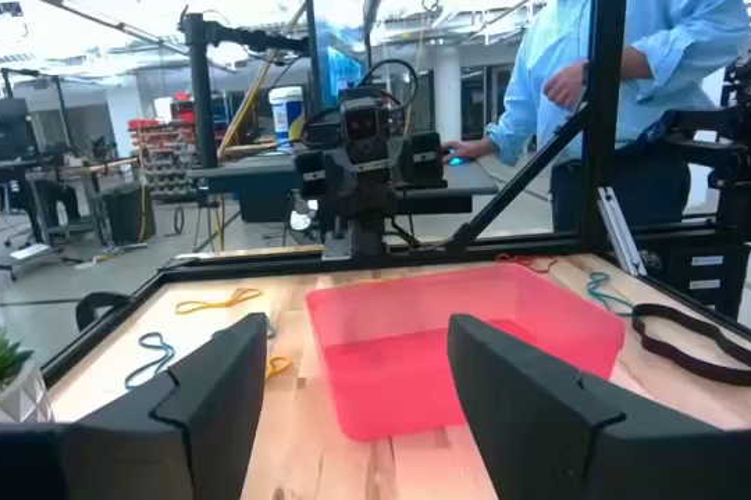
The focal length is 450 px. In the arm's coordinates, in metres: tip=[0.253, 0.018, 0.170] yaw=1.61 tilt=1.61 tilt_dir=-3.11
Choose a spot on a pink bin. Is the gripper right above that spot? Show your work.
Pink bin: pixel (380, 320)
Where the gripper would land: below the image
Gap right in the image ~ 0.038 m
Gap up in the image ~ 0.308 m
Image right, in the arm's axes = (cos(yaw), sin(yaw)) = (cos(1.61), sin(1.61)) = (-0.039, 0.999)
Image up, in the arm's axes = (-sin(yaw), cos(yaw)) = (-0.999, -0.039)
Move = gap right * image right + gap up * image up = 0.038 * (-0.039, 0.999) + 0.308 * (-0.999, -0.039) = (-0.309, 0.026) m
Goal = tip + move = (0.253, 0.018) + (-0.309, 0.026) = (-0.056, 0.044) m
Length of the move = sqrt((-0.309)**2 + 0.026**2) = 0.310 m
Lined up (within 0.02 m)? 0.310 >= 0.02, so no
